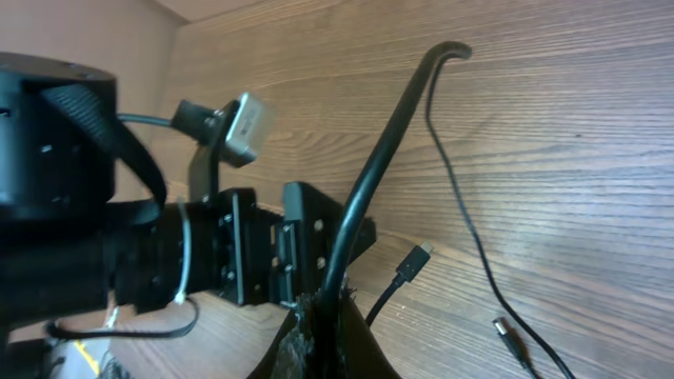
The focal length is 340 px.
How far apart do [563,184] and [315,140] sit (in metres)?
0.323

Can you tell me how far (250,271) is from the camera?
184mm

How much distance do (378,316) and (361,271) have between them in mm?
58

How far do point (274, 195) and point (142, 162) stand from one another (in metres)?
0.386

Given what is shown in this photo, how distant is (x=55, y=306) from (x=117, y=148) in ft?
0.263

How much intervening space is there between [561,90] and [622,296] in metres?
0.198

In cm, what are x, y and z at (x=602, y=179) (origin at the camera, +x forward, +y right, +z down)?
(30.9, 24.5, -0.8)

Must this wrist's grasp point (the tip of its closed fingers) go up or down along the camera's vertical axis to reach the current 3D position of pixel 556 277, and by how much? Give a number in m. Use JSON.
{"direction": "down", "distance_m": 0.049}

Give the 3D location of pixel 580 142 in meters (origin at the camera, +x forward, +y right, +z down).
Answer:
(0.323, 0.235, -0.043)

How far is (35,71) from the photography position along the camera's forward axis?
13.0 cm

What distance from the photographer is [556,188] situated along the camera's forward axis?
329mm

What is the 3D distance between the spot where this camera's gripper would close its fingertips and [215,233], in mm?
124

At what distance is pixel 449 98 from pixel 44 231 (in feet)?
1.275

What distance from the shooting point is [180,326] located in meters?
0.648

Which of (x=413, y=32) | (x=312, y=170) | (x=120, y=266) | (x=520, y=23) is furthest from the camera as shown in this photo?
(x=312, y=170)

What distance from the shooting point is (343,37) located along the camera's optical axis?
0.517 meters

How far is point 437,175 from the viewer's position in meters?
0.400

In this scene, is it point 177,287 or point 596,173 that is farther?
point 596,173

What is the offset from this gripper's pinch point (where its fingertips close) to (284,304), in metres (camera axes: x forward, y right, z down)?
(0.092, -0.027, 0.029)

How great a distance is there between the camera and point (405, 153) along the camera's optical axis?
0.428m

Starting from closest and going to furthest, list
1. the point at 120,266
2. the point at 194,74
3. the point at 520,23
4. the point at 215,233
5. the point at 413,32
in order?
the point at 120,266
the point at 215,233
the point at 520,23
the point at 413,32
the point at 194,74

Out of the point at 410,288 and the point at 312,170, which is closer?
the point at 410,288

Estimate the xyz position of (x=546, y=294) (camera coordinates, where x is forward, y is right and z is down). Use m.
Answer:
(0.321, 0.201, 0.101)

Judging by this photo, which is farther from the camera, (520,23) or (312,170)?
(312,170)

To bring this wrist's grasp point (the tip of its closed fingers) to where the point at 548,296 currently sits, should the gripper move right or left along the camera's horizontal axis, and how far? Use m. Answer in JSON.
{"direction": "right", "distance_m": 0.202}

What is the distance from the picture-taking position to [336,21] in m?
0.530

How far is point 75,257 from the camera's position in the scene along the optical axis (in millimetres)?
159
